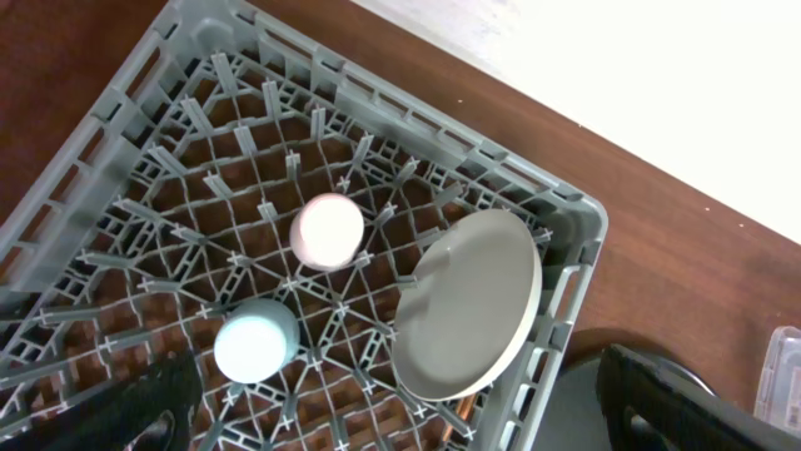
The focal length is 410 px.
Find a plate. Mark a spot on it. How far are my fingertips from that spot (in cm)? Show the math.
Where the fingertips would meet: at (397, 370), depth: about 9.5 cm
Plate: at (466, 313), depth: about 36.3 cm
Ahead = object depth - fingertip depth = 36.3 - 9.5 = 26.8 cm
Right of the fingertips: about 5.8 cm
Down from the fingertips: about 4.4 cm
Total distance = sqrt(ahead^2 + right^2 + down^2) = sqrt(26.8^2 + 5.8^2 + 4.4^2) = 27.8 cm
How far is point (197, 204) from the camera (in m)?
0.432
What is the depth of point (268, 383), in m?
0.419
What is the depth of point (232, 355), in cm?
32.9
